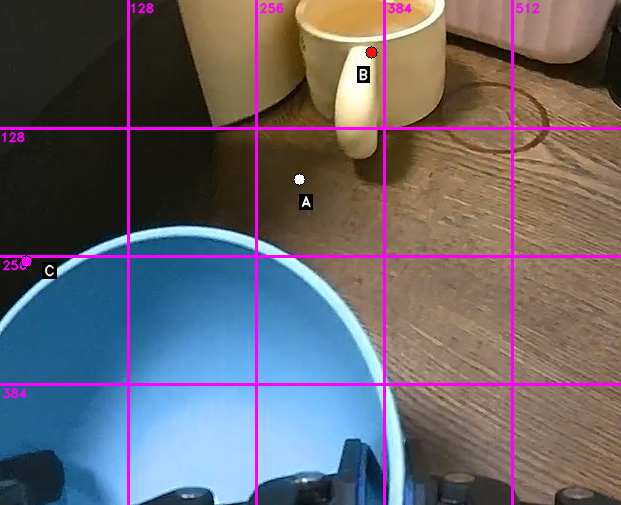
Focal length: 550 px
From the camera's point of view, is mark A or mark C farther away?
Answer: Mark A
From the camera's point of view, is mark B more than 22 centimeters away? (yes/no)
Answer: Yes
